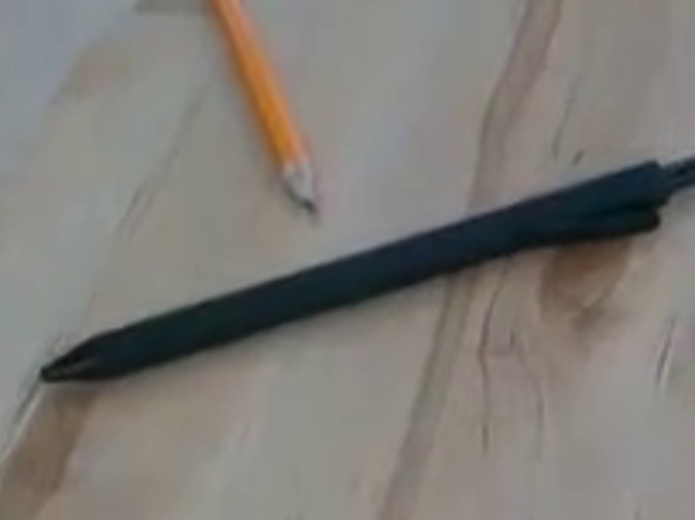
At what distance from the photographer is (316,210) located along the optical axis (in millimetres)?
272

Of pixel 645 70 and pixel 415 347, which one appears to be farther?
pixel 645 70

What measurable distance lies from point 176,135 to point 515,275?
106mm

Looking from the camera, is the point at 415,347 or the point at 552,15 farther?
the point at 552,15

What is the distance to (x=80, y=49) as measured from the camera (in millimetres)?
344

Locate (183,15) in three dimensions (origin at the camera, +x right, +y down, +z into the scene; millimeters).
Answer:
(-42, -66, 341)

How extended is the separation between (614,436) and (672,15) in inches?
5.00

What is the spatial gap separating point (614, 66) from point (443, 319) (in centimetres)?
8.4

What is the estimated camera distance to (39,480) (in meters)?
0.24

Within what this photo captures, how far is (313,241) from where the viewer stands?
266 mm

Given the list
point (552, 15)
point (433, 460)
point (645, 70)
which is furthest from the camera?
point (552, 15)

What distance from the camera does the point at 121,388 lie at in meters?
0.25

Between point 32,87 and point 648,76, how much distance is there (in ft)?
0.55

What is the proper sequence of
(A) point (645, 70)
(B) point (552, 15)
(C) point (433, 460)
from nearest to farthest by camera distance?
1. (C) point (433, 460)
2. (A) point (645, 70)
3. (B) point (552, 15)

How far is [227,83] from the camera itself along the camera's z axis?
12.38 inches

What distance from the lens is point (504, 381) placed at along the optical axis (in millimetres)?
222

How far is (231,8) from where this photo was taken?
1.085 ft

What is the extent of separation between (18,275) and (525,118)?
123 mm

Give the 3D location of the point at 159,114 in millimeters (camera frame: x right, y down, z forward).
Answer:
(-45, -36, 313)

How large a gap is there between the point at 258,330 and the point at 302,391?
0.78 inches

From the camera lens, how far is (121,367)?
0.826 feet

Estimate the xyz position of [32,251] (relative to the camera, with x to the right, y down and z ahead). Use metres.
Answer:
(-0.071, -0.001, 0.291)

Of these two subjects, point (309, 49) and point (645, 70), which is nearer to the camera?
point (645, 70)
